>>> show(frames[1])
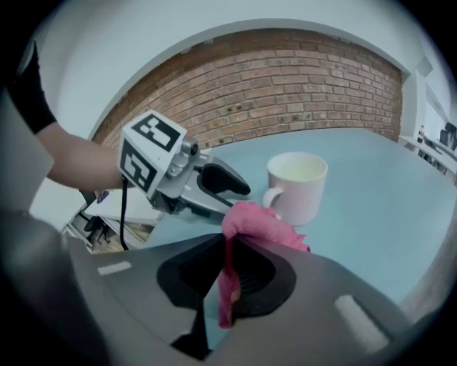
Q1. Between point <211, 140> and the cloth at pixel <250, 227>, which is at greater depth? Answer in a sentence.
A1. Point <211, 140> lies farther out.

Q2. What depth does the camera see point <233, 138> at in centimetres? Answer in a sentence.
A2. It's roughly 68.7cm from the lens.

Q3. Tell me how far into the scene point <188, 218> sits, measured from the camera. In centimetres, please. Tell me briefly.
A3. 23.7cm from the camera.

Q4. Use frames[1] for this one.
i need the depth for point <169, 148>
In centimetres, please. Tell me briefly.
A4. Maybe 11.0cm.

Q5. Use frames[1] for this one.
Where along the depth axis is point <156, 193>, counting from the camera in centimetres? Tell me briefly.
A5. Roughly 11.8cm.

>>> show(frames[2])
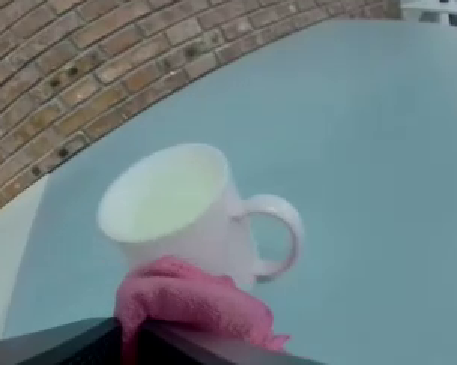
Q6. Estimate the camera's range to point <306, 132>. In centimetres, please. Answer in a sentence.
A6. The depth is 29.8cm.

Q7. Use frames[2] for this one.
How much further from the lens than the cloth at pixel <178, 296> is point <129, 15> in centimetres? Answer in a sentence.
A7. My estimate is 43.2cm.

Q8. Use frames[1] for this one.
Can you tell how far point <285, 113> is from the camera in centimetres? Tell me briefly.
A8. About 55.4cm from the camera.

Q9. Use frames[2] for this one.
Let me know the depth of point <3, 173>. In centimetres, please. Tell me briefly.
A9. Approximately 46.0cm.

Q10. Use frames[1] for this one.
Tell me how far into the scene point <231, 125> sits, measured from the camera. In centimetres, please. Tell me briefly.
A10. 64.2cm or so.

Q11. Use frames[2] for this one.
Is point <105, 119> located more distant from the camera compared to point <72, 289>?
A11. Yes

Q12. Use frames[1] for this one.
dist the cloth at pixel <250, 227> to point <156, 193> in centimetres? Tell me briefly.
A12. 11.6cm or so.

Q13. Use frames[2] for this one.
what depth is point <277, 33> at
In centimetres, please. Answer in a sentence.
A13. The depth is 79.6cm.

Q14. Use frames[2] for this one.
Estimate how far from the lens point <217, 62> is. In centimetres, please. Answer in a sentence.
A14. That's 71.9cm.

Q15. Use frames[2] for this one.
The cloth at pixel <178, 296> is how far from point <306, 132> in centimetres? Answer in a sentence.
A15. I'd say 25.9cm.

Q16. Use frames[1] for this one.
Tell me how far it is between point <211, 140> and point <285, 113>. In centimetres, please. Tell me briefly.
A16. Looks like 50.9cm.

